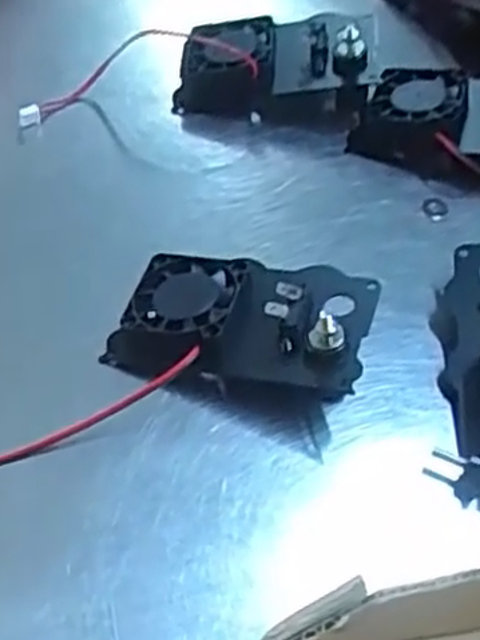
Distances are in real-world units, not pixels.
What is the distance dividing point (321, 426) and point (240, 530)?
49mm

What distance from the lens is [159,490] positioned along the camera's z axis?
291 millimetres

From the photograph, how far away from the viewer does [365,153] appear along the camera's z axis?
395mm

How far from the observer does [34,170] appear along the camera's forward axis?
1.329 feet

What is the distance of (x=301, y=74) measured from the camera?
40.0cm

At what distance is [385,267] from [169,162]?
0.108 meters

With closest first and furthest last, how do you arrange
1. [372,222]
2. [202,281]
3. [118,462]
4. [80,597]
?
[80,597] → [118,462] → [202,281] → [372,222]

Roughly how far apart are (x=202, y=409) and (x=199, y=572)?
62 millimetres

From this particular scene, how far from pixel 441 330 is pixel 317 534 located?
98mm

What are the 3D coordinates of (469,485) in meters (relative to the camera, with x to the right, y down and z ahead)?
(0.077, 0.055, 0.296)

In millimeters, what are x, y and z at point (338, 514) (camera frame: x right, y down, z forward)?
(33, 65, 291)

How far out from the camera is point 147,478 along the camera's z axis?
0.294 m

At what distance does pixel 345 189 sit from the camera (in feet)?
1.292

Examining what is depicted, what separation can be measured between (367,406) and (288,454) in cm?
3.6

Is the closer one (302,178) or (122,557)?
(122,557)

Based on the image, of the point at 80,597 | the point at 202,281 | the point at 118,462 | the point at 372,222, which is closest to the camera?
the point at 80,597

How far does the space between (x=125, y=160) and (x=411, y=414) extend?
178 millimetres

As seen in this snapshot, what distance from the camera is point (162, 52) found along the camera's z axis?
0.405 metres

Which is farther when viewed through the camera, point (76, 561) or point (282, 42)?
point (282, 42)

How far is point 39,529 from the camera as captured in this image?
0.913ft

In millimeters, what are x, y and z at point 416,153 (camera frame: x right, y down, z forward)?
(75, -70, 391)

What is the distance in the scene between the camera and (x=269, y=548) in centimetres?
28.2

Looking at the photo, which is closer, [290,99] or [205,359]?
[205,359]
